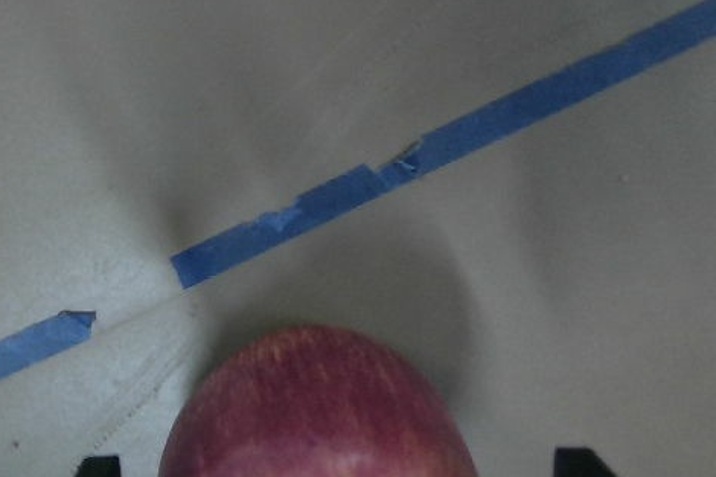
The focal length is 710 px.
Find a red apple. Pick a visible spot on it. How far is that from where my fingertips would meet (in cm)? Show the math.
Where the fingertips would meet: pixel (332, 467), depth ≈ 16.0 cm
Red apple: pixel (316, 462), depth ≈ 14.0 cm
Forward = object depth - fingertip depth = 14.0 - 16.0 = -2.0 cm
Right of the fingertips ≈ -0.5 cm
Down from the fingertips ≈ -0.8 cm
Straight-line distance = √(forward² + right² + down²) = √((-2.0)² + (-0.5)² + (-0.8)²) = 2.2 cm
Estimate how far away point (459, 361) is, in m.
0.199
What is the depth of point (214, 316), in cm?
19.5
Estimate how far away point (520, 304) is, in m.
0.195
